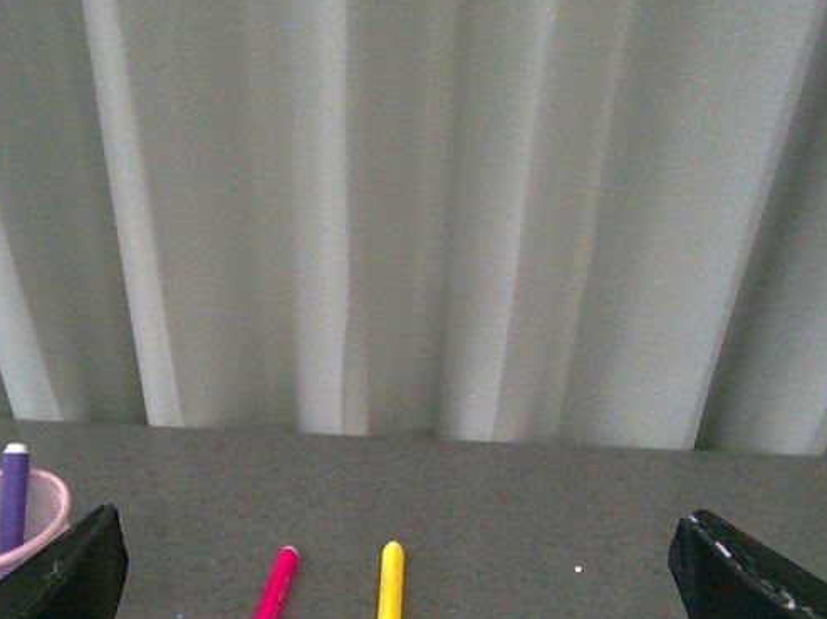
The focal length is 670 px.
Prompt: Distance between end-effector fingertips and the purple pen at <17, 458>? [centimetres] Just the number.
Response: 33.7

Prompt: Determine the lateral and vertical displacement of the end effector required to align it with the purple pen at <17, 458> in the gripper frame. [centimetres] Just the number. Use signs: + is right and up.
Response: [-18.8, -16.0]

